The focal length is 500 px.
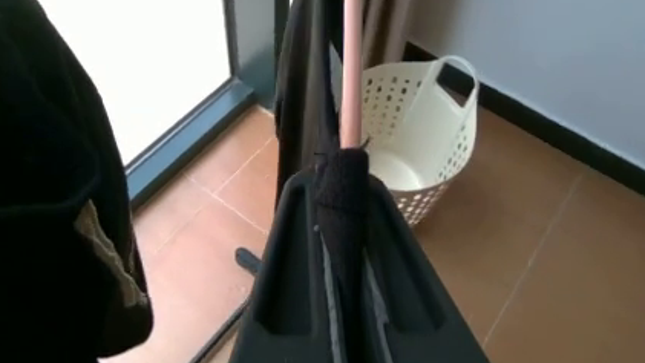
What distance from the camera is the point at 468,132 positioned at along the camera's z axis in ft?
4.017

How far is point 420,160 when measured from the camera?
1.449 metres

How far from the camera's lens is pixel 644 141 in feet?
4.768

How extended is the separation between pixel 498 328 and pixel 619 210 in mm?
559

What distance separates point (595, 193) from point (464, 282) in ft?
1.732

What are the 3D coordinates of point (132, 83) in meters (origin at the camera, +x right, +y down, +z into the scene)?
(-0.499, -0.256, 1.283)

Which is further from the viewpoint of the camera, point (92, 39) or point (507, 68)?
point (507, 68)

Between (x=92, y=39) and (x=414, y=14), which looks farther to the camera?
(x=414, y=14)

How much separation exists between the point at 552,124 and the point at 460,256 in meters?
0.550

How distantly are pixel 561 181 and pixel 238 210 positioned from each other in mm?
981

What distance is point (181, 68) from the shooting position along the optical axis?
1393 millimetres

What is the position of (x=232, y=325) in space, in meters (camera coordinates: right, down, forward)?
(-0.231, 0.367, 1.231)

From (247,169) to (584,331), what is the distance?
101.8cm

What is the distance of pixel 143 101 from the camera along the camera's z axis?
135.5 cm

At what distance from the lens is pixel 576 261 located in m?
1.391

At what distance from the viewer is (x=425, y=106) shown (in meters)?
1.376

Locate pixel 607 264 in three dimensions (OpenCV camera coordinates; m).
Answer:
(0.784, 0.230, 1.390)

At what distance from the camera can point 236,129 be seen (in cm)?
158.1

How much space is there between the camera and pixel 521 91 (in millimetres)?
1578

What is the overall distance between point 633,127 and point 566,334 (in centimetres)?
62.7

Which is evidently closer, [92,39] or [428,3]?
[92,39]
